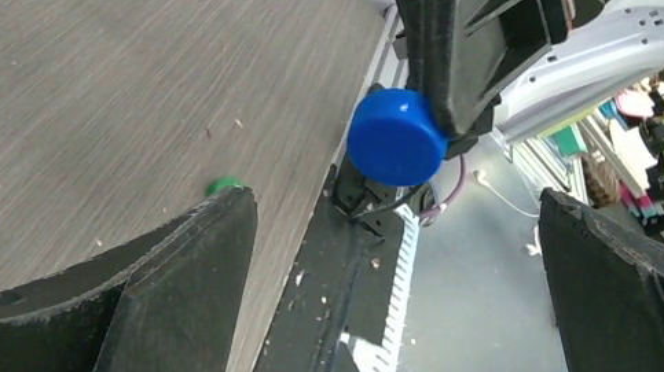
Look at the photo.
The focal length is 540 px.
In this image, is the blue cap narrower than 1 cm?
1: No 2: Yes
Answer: 1: No
